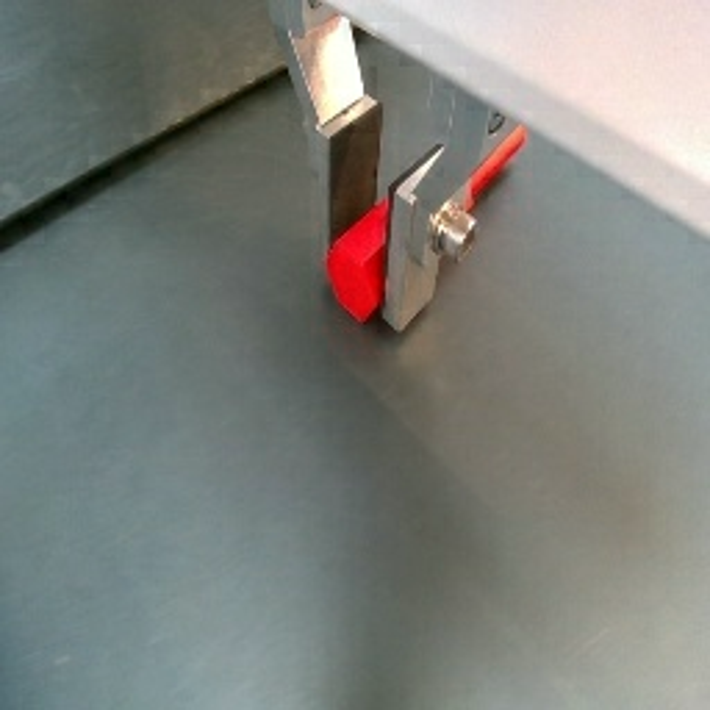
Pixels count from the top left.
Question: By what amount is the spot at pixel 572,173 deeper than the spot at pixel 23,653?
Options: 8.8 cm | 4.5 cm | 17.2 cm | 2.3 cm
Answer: 8.8 cm

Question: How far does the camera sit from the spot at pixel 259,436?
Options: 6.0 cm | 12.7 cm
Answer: 12.7 cm

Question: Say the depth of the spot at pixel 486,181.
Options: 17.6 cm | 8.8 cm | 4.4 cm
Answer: 17.6 cm

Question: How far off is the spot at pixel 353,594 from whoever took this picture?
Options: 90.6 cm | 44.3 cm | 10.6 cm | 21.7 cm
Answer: 10.6 cm

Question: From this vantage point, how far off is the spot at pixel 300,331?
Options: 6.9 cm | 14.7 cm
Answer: 14.7 cm

